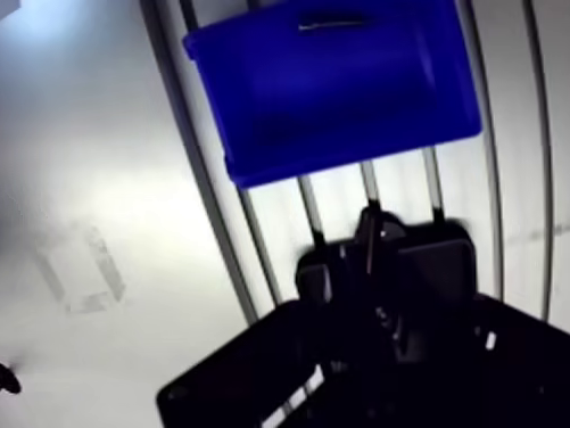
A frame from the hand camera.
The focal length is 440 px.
* **camera depth of the spot at (58, 174):** 352 mm
* **camera-to-spot at (30, 278) distance:** 405 mm
* **depth reading for the spot at (353, 30):** 286 mm
